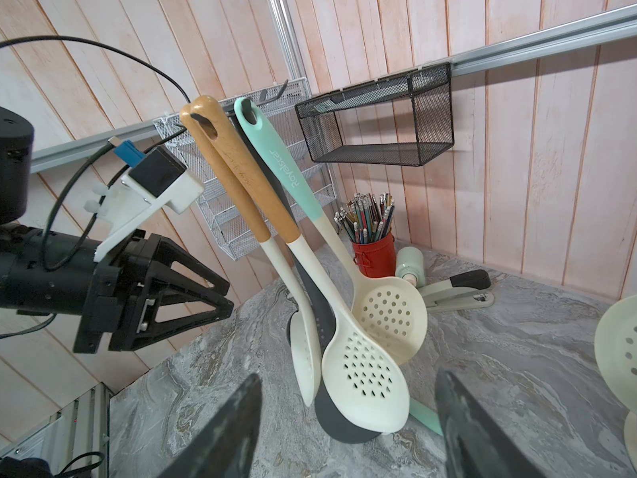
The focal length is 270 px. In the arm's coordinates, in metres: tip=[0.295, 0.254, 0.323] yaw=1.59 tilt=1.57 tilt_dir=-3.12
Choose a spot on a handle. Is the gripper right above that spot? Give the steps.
Handle: at (220, 132)
Where the gripper would land: below the picture
Offset right in the picture: about -0.082 m
Offset up in the picture: about 0.152 m
Picture right, in the arm's axes = (cos(yaw), sin(yaw)) = (cos(1.59), sin(1.59)) = (-0.019, 1.000)
Picture up, in the arm's axes = (-sin(yaw), cos(yaw)) = (-1.000, -0.019)
Move = offset right * picture right + offset up * picture up = -0.082 * (-0.019, 1.000) + 0.152 * (-1.000, -0.019) = (-0.150, -0.085) m
Goal = tip + move = (0.295, 0.254) + (-0.150, -0.085) = (0.145, 0.169) m
Distance to move = sqrt((-0.150)^2 + (-0.085)^2) = 0.172 m
Lined up (within 0.02 m)? 0.172 >= 0.02, so no
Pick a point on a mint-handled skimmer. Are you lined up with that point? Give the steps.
Mint-handled skimmer: at (387, 304)
Where the gripper would land: below the picture
Offset right in the picture: about 0.006 m
Offset up in the picture: about 0.182 m
Picture right, in the arm's axes = (cos(yaw), sin(yaw)) = (cos(1.59), sin(1.59)) = (-0.019, 1.000)
Picture up, in the arm's axes = (-sin(yaw), cos(yaw)) = (-1.000, -0.019)
Move = offset right * picture right + offset up * picture up = 0.006 * (-0.019, 1.000) + 0.182 * (-1.000, -0.019) = (-0.182, 0.003) m
Goal = tip + move = (0.295, 0.254) + (-0.182, 0.003) = (0.113, 0.257) m
Distance to move = sqrt((-0.182)^2 + 0.003^2) = 0.182 m
Lined up (within 0.02 m)? 0.182 >= 0.02, so no
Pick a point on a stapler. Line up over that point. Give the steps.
Stapler: at (461, 292)
Where the gripper would land: below the picture
Offset right in the picture: about 0.134 m
Offset up in the picture: about 0.334 m
Picture right, in the arm's axes = (cos(yaw), sin(yaw)) = (cos(1.59), sin(1.59)) = (-0.019, 1.000)
Picture up, in the arm's axes = (-sin(yaw), cos(yaw)) = (-1.000, -0.019)
Move = offset right * picture right + offset up * picture up = 0.134 * (-0.019, 1.000) + 0.334 * (-1.000, -0.019) = (-0.337, 0.128) m
Goal = tip + move = (0.295, 0.254) + (-0.337, 0.128) = (-0.042, 0.382) m
Distance to move = sqrt((-0.337)^2 + 0.128^2) = 0.360 m
Lined up before moving (within 0.02 m)? 0.360 >= 0.02, so no
